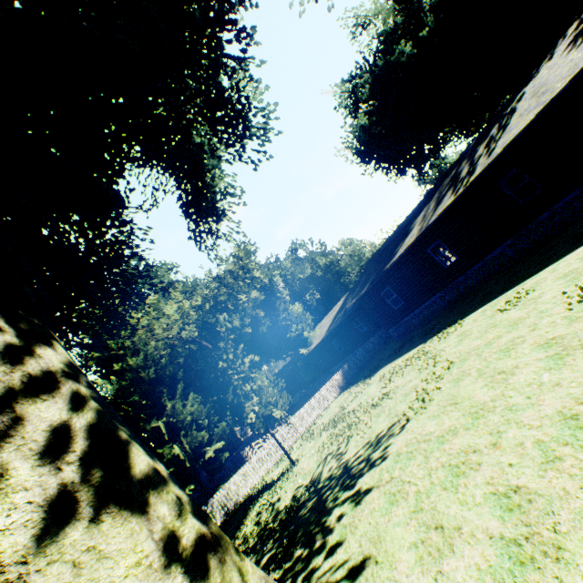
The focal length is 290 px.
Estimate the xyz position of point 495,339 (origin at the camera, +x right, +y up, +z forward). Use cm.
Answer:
(610, -143, 873)

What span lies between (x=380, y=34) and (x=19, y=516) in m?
42.0

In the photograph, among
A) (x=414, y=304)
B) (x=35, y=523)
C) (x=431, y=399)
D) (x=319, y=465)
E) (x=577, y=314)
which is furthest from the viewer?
(x=414, y=304)

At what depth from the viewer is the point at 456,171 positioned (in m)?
17.6

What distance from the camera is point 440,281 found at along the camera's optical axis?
1855 cm

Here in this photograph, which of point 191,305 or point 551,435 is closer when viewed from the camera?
point 551,435

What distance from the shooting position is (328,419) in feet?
57.0

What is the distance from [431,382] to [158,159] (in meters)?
18.9

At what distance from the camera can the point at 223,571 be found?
9.75ft

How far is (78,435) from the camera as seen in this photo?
318 cm

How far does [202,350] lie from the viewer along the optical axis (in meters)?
38.8

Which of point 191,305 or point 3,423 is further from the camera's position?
point 191,305

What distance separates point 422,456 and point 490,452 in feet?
5.85

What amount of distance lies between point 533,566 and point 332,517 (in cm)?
515

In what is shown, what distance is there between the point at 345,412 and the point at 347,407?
65 centimetres

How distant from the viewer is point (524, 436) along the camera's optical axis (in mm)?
4605

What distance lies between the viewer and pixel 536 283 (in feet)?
33.2

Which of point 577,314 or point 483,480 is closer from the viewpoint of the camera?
point 483,480

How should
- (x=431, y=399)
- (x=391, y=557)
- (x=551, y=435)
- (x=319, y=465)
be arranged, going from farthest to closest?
(x=319, y=465) > (x=431, y=399) > (x=391, y=557) > (x=551, y=435)

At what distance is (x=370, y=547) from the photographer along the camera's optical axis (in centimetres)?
513

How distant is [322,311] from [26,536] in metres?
51.3

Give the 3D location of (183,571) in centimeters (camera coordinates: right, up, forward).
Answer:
(-102, -265, 276)

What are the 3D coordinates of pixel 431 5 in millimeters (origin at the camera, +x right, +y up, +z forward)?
(10621, 21760, 22141)
